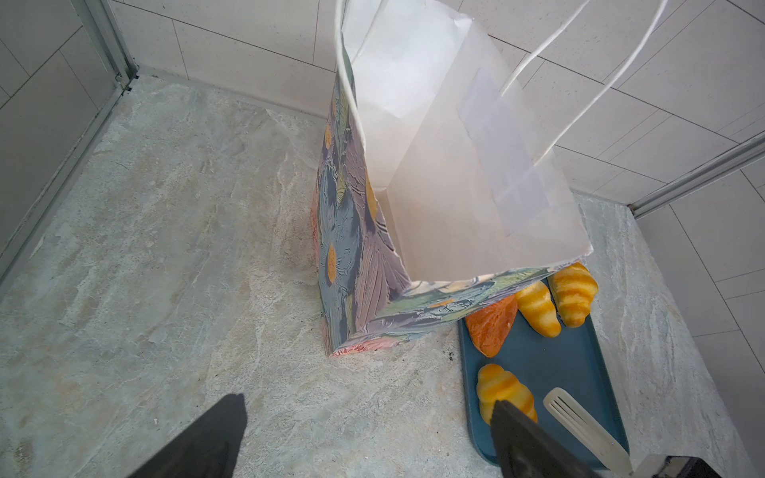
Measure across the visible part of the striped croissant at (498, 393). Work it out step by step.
Actual span ≈ 6.6 cm
Edges: (477, 394), (530, 392)
Apparent span = √((530 - 477)² + (394 - 392)²) = 53 px
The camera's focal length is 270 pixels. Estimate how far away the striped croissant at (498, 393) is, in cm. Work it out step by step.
Distance from the camera = focal length × actual span / apparent span = 270 × 6.6 / 53 = 33.6 cm
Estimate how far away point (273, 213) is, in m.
0.398
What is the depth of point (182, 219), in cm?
35.7
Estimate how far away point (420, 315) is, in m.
0.180
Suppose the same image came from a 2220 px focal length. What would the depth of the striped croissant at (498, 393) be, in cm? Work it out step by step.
Distance from the camera = focal length × actual span / apparent span = 2220 × 6.6 / 53 = 276.5 cm
